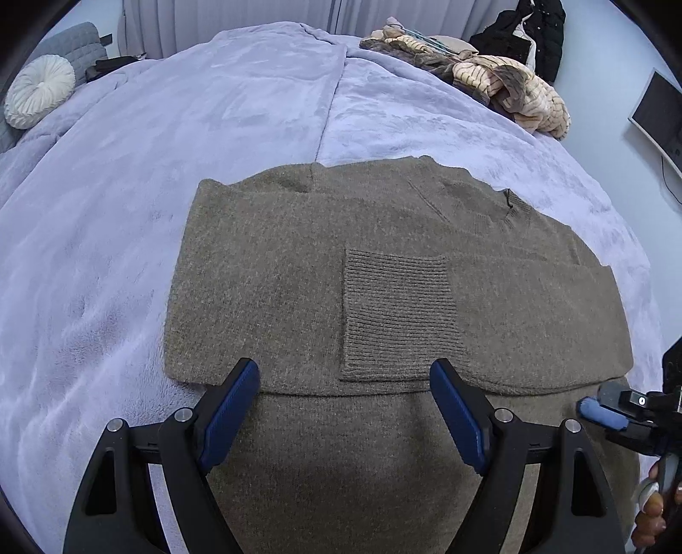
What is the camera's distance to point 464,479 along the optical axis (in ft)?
0.355

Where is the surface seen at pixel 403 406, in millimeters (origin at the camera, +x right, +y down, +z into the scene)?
(32, 63, 129)

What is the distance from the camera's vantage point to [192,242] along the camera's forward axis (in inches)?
5.59

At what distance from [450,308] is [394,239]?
0.193ft

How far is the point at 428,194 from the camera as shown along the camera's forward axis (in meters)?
0.206

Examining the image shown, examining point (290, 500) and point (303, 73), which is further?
point (303, 73)

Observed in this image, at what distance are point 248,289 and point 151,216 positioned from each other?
0.124m

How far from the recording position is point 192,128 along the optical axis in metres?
0.220

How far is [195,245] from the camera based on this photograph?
0.141 meters

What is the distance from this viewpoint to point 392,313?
14.8 cm

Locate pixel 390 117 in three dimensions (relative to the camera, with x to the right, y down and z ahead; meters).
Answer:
(0.060, -0.220, 0.278)

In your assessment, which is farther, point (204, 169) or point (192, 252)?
point (204, 169)

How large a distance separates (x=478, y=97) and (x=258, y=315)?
662 millimetres

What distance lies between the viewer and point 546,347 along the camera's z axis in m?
0.151

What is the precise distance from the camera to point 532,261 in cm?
19.5

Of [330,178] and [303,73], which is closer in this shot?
[330,178]

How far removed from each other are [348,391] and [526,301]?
155 millimetres
